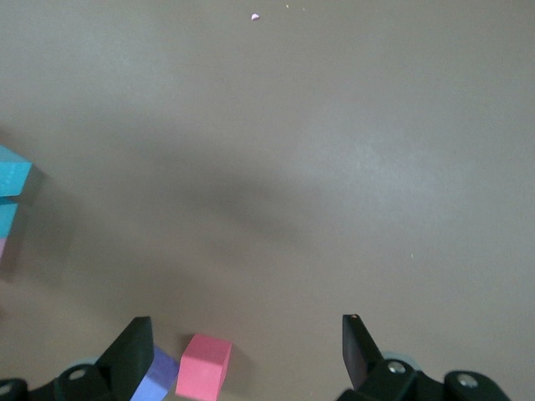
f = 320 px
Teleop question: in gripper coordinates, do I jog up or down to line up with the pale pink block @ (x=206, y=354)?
Move down.
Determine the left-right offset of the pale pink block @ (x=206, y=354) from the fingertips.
Best guess: 8 centimeters to the left.
